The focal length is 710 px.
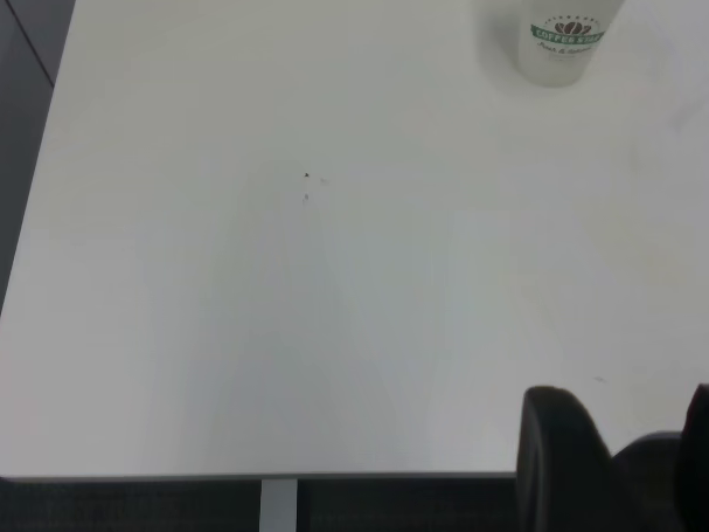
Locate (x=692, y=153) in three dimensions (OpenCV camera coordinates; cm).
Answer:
(26.4, -8.8, 56.6)

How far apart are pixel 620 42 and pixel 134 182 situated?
422mm

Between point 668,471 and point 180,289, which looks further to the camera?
point 668,471

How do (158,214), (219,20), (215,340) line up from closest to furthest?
(215,340)
(158,214)
(219,20)

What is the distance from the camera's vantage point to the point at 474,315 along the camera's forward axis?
0.507 metres

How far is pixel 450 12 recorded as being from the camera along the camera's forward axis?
2.094ft

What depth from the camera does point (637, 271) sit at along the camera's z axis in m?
0.520

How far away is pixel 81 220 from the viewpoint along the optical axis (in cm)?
54.6

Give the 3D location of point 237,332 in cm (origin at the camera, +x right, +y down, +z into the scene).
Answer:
(-8.2, 4.7, 50.4)

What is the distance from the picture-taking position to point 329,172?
0.563 m

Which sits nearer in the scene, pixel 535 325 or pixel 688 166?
pixel 535 325

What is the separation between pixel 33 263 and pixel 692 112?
52.5cm

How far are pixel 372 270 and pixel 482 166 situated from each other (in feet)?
0.415

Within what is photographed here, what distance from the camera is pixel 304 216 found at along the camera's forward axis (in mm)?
546

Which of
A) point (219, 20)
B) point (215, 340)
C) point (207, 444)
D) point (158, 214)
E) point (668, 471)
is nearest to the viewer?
point (207, 444)

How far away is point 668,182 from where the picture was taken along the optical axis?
0.554m

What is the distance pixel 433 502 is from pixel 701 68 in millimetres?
851

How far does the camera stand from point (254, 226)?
542mm

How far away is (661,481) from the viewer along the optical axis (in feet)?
4.027

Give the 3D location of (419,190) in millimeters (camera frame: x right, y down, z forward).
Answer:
(51, -59, 555)

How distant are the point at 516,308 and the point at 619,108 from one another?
203 millimetres

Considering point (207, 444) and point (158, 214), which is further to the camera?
point (158, 214)

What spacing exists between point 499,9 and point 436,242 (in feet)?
0.794
